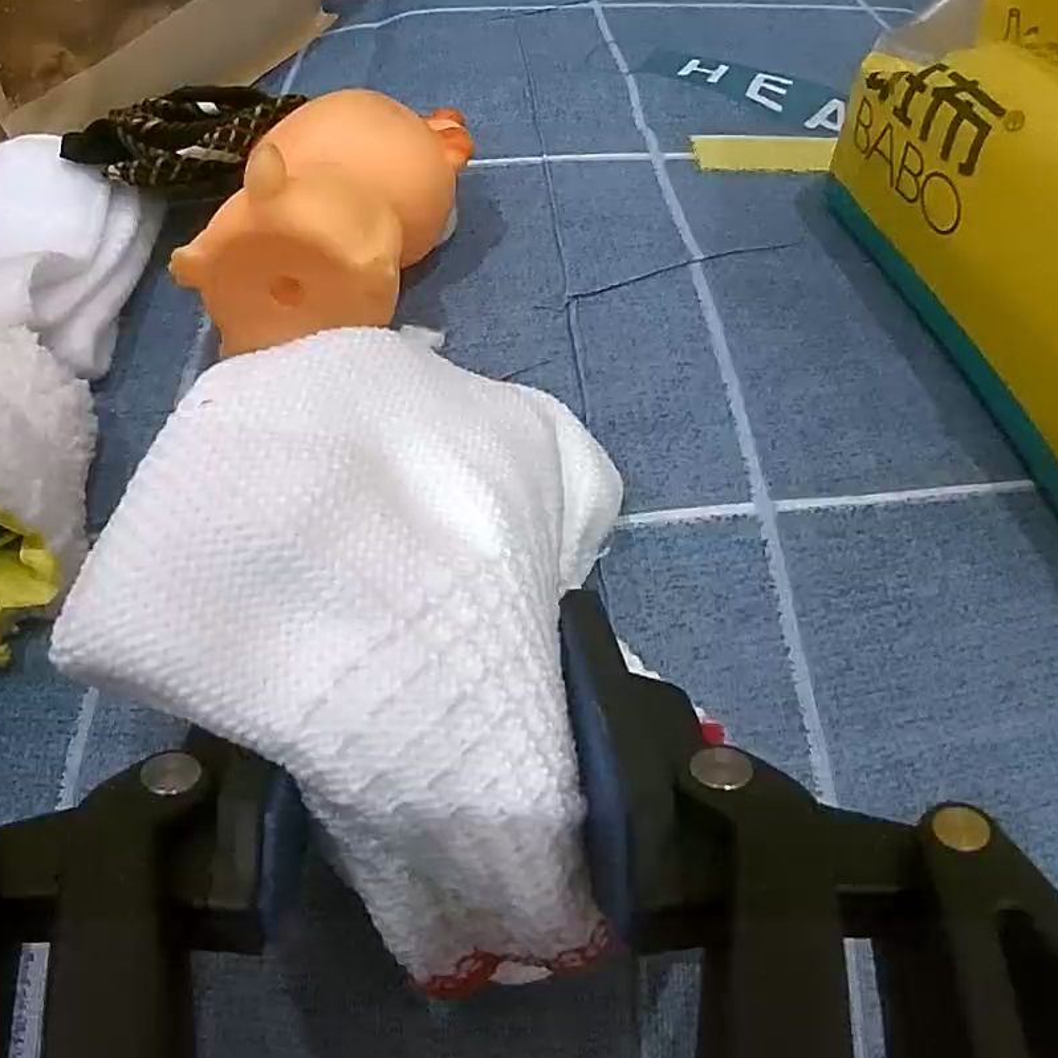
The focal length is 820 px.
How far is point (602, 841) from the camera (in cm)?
7.7
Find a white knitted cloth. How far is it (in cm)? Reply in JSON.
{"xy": [370, 542], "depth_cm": 8.9}
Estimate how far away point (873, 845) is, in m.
0.067
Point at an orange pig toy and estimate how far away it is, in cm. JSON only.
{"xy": [317, 237], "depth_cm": 15.3}
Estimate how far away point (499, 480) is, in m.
0.101
